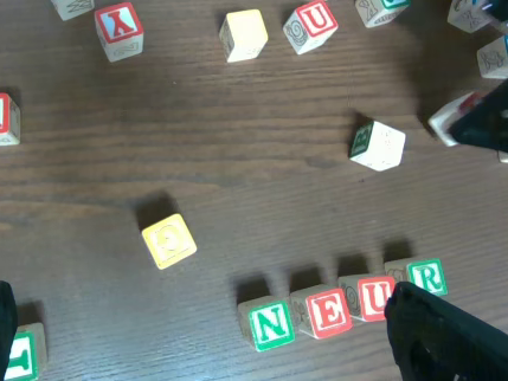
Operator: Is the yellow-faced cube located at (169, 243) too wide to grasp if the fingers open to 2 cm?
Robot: yes
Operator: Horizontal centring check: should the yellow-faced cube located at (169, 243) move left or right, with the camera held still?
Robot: right
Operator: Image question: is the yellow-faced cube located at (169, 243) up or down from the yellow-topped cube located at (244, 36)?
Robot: down
